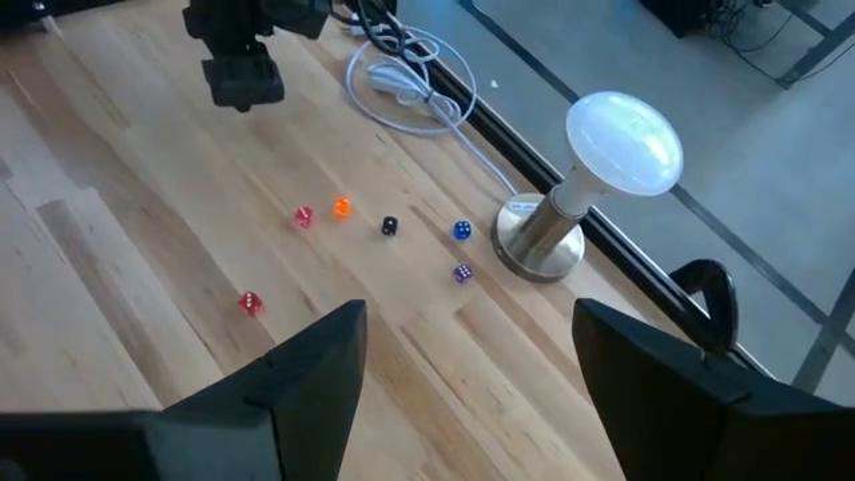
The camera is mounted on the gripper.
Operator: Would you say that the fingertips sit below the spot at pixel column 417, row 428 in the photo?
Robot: No
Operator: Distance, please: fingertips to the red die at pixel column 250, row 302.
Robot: 30.7 cm
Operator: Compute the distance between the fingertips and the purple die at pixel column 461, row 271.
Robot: 31.2 cm
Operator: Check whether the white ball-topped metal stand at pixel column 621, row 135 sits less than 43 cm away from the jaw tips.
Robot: Yes
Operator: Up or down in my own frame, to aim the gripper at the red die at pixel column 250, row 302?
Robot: Down
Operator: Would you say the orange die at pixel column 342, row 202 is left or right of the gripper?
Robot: Left
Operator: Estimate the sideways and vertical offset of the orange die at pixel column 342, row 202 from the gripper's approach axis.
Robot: 10.4 cm to the left and 5.9 cm down
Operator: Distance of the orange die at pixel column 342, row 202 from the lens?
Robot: 42.7 cm
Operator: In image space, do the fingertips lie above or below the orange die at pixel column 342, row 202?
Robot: Below
